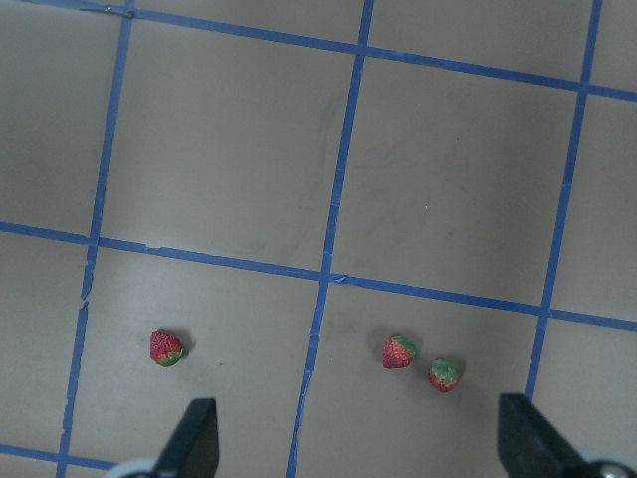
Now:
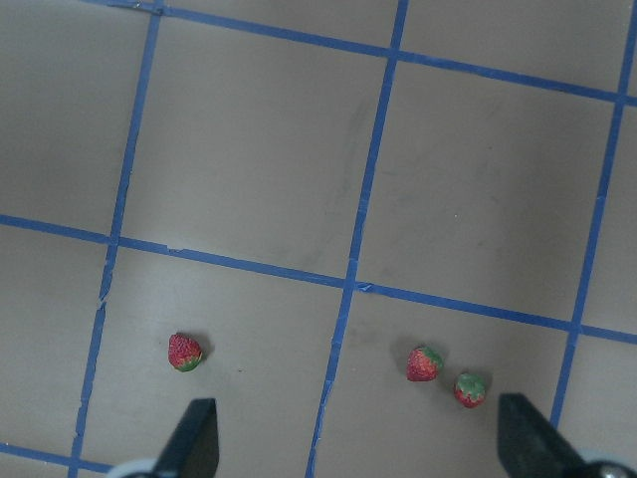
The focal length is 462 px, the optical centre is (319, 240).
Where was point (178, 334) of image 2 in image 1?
[159, 330]
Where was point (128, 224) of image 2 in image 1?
[107, 225]
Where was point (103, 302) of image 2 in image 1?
[84, 301]
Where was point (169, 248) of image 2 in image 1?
[148, 247]
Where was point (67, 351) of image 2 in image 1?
[51, 350]
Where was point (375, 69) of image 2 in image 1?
[344, 65]
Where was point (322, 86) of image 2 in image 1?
[292, 83]
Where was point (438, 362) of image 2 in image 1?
[412, 350]
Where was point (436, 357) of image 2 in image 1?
[410, 344]
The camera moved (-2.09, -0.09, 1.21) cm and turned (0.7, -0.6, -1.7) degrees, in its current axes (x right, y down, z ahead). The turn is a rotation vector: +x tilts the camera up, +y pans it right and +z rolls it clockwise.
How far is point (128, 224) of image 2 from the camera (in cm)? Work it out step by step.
Same point in image 1: (107, 225)
Lens distortion: small
With the camera's turn undone = (107, 225) rotated by (-0.7, 0.6, 1.7) degrees = (113, 225)
Disparity in x = 113 - 128 = -15 px
Pixels from centre = 113 - 319 = -206 px
Depth = (focal length × move right - pixels from centre × move ahead) / disparity = (462 × (-2.09) - (-206) × 1.21) / (-15) = (-965.58 - (-249.26)) / (-15) = -716.32 / (-15) = 47.8 cm
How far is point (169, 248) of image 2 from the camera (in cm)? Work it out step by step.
Same point in image 1: (148, 247)
Lens distortion: small
With the camera's turn undone = (148, 247) rotated by (-0.7, 0.6, 1.7) degrees = (153, 248)
Disparity in x = 153 - 169 = -16 px
Pixels from centre = 153 - 319 = -166 px
Depth = (focal length × move right - pixels from centre × move ahead) / disparity = (462 × (-2.09) - (-166) × 1.21) / (-16) = (-965.58 - (-200.86)) / (-16) = -764.72 / (-16) = 47.8 cm
